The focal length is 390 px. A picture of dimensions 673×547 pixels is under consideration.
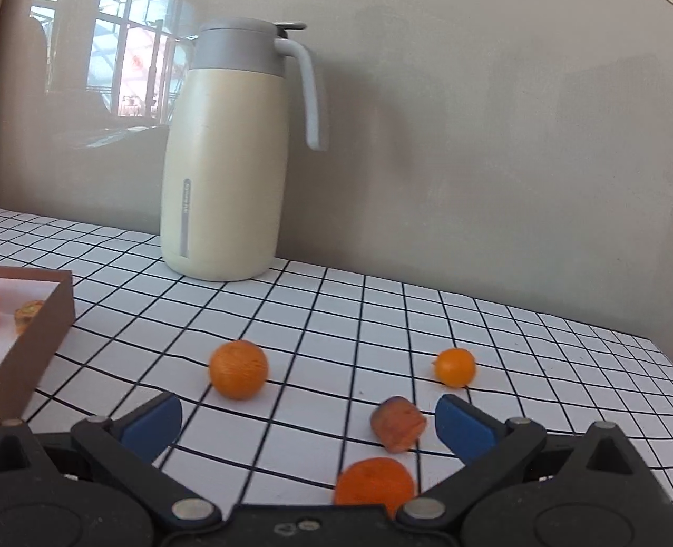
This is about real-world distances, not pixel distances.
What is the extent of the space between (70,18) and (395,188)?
1.935ft

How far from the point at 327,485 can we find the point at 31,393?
0.648 feet

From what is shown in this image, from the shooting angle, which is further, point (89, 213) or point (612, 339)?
point (89, 213)

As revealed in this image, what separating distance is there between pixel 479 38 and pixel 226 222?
14.87 inches

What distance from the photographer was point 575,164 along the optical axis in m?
0.44

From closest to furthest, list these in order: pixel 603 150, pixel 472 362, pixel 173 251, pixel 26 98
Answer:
pixel 472 362, pixel 173 251, pixel 603 150, pixel 26 98

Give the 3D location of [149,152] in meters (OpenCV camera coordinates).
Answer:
(-0.261, -0.177, 0.496)

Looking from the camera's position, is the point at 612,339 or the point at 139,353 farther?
the point at 612,339

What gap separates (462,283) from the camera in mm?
507

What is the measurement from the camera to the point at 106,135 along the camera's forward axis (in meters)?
0.49

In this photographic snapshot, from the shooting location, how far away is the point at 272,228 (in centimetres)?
41.3

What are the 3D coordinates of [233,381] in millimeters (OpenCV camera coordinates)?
(-63, 66, 229)

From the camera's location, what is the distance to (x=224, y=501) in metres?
0.17

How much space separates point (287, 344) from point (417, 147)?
29.3 cm

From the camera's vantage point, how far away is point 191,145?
1.138 ft

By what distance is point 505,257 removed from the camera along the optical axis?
0.49 metres

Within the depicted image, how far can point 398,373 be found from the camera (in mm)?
302

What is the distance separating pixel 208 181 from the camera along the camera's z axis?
354 millimetres

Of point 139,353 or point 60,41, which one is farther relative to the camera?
point 60,41

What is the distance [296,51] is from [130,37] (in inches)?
12.20

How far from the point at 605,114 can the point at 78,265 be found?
0.68 m

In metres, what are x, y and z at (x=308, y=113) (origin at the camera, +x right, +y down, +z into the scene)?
(-0.025, -0.151, 0.349)

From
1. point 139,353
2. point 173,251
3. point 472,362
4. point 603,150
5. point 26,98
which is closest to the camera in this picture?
point 139,353
